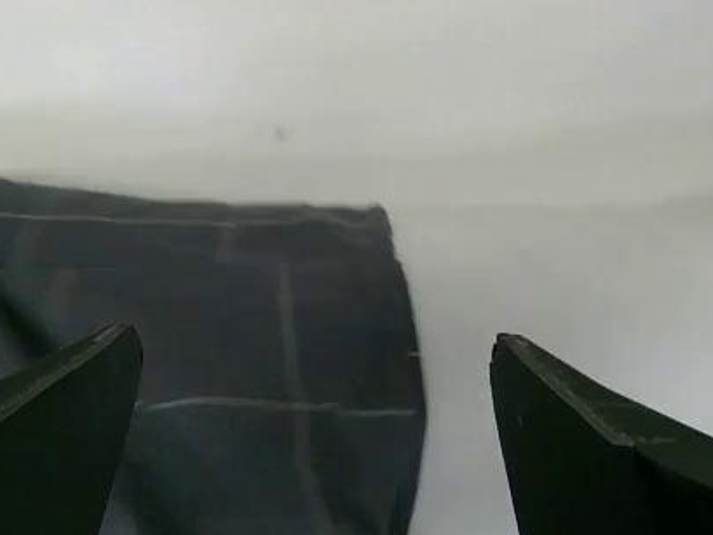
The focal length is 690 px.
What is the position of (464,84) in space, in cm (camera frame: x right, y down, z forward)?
(7.5, -12.7, 47.6)

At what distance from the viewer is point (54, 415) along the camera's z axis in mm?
106

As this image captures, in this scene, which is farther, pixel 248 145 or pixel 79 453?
pixel 248 145

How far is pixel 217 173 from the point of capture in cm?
45.7

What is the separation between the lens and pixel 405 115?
1.540ft

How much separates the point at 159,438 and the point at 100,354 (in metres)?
0.22

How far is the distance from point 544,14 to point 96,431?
46.1 centimetres

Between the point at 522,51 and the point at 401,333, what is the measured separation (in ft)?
0.77

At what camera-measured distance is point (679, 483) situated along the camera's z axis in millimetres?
70

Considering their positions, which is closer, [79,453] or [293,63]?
[79,453]

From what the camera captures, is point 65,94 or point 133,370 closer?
point 133,370

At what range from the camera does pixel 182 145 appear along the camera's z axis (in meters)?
0.46

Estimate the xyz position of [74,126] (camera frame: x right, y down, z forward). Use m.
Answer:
(-0.192, -0.096, 0.457)

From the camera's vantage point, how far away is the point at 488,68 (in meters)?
0.48

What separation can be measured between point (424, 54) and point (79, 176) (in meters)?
0.25

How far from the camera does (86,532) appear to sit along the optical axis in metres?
0.12

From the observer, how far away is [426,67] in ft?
1.57
